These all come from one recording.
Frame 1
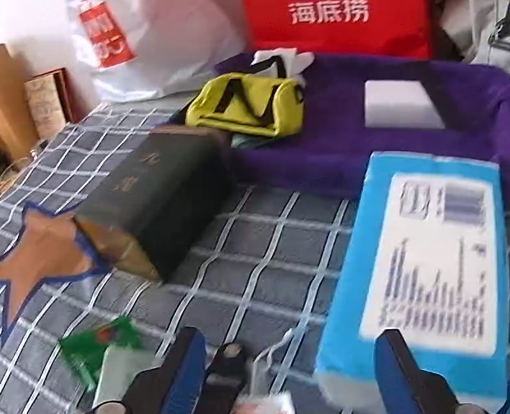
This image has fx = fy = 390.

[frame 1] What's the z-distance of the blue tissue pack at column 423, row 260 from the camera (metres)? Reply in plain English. 0.183 m from the camera.
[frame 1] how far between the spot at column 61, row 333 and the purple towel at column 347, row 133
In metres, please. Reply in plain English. Looks like 0.311 m.
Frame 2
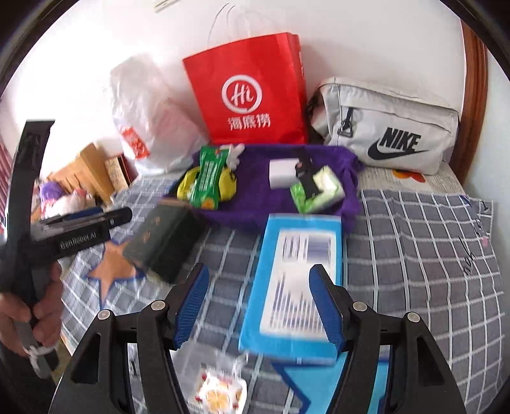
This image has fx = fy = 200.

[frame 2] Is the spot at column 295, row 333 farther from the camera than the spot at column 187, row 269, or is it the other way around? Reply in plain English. The spot at column 187, row 269 is the more distant one.
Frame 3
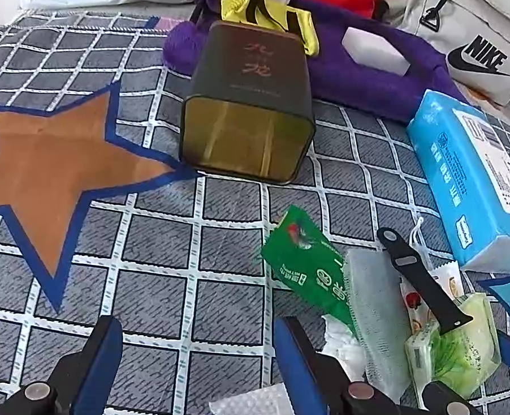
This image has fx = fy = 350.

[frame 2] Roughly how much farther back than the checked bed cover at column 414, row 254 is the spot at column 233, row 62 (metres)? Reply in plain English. I'd say 0.075 m.
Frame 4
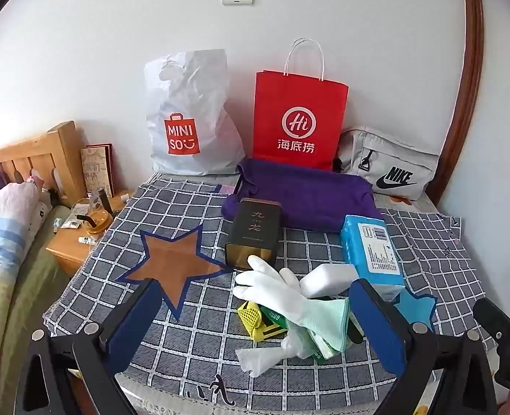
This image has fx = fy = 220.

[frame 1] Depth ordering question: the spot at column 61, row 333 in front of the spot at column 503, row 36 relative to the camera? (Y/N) Y
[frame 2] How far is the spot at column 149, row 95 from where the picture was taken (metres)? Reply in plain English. About 0.312 m from the camera.
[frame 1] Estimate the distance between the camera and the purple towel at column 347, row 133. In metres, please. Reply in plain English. Somewhere near 0.368 m.
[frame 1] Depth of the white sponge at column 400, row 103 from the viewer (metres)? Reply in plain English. The white sponge at column 400, row 103 sits about 0.343 m away.
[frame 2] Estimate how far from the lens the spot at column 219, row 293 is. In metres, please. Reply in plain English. It's 0.242 m away.
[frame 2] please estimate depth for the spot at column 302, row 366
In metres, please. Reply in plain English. Maybe 0.161 m.
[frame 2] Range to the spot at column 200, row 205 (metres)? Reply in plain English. Somewhere near 0.318 m.
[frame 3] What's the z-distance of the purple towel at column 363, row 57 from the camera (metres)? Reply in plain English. Estimated at 0.382 m.
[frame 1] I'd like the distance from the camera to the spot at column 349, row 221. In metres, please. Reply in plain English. Its depth is about 0.292 m.
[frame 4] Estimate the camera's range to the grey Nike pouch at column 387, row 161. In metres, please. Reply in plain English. 0.539 m.
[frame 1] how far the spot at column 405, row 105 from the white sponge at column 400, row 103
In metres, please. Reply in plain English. Approximately 0.005 m.
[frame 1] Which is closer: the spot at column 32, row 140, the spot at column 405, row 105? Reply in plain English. It looks like the spot at column 405, row 105 is nearer.
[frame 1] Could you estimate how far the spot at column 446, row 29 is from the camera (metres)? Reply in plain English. Its depth is about 0.386 m.
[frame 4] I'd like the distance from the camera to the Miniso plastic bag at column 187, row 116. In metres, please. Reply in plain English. Close to 0.449 m.
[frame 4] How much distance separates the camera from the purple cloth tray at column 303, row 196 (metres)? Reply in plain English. About 0.535 m.
